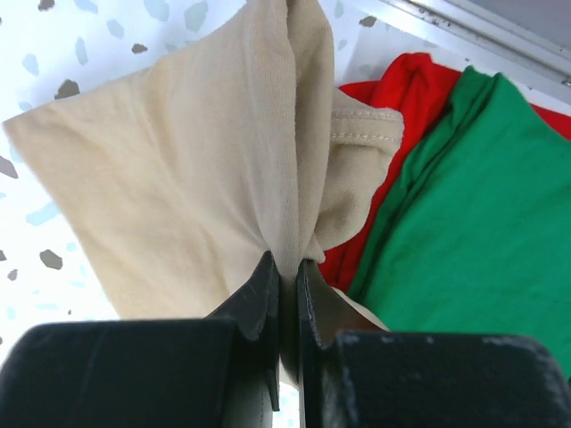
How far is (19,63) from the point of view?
0.239 metres

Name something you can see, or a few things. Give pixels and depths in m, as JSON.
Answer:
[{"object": "folded tan t-shirt", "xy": [178, 168], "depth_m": 0.221}]

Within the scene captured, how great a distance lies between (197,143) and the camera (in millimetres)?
190

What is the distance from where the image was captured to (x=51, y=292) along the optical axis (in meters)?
0.292

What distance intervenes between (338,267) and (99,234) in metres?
0.183

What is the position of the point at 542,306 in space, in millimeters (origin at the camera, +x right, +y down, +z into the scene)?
(196, 68, 272)

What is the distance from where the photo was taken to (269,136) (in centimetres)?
12.0

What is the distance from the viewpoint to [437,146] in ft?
0.739

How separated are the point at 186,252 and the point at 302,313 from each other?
7.23 inches

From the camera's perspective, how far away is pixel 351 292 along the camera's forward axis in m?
0.258

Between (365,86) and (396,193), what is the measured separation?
81mm

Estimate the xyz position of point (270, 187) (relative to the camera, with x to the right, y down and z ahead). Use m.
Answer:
(-0.008, -0.011, 0.126)

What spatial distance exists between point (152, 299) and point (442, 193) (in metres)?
0.227

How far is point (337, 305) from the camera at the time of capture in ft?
0.292

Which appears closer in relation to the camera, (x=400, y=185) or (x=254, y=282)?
(x=254, y=282)

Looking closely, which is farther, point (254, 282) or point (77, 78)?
point (77, 78)

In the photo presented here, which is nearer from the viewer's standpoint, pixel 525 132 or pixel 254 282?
pixel 254 282

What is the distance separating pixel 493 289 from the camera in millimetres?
259
